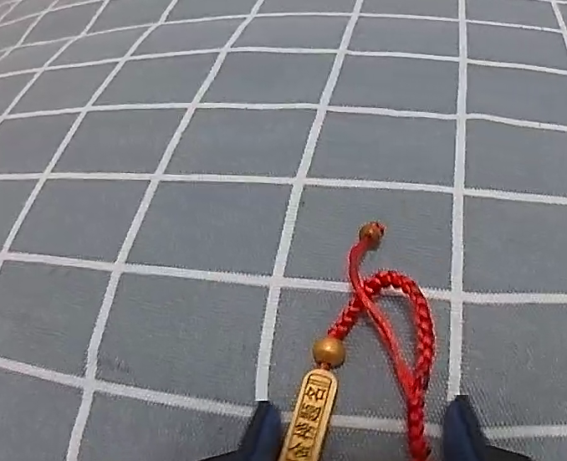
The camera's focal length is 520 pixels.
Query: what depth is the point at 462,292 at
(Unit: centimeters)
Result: Close to 13.2cm.
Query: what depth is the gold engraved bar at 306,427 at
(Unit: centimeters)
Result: Close to 11.2cm.
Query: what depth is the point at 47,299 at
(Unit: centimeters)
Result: Close to 15.0cm.
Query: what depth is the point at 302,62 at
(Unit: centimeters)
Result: Close to 20.6cm.
